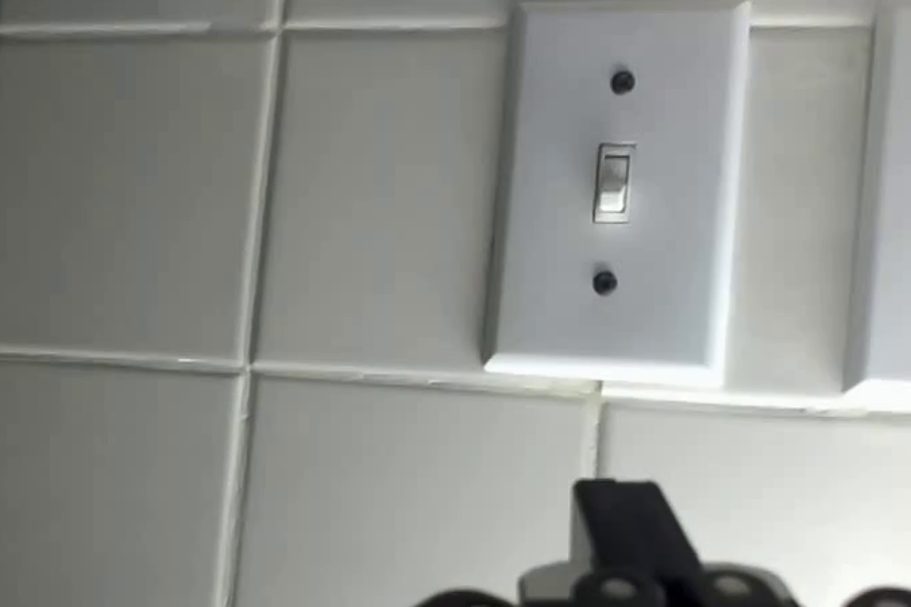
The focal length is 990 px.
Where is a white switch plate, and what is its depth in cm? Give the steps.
Pixel: (628, 327)
Opposite edges: (603, 379), (634, 1)
Apparent size = sqrt((634 - 603)**2 + (379 - 1)**2) = 379 px
True size ~ 11.3 cm
Depth = focal length * true size / apparent size = 990 * 11.3 / 379 = 29.5 cm
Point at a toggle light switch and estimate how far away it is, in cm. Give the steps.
Pixel: (616, 151)
Opposite edges: (608, 221), (617, 145)
Apparent size = sqrt((617 - 608)**2 + (221 - 145)**2) = 77 px
True size ~ 2.3 cm
Depth = focal length * true size / apparent size = 990 * 2.3 / 77 = 29.6 cm
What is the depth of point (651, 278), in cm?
28.3
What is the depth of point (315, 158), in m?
0.314
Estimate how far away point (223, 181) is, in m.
0.320
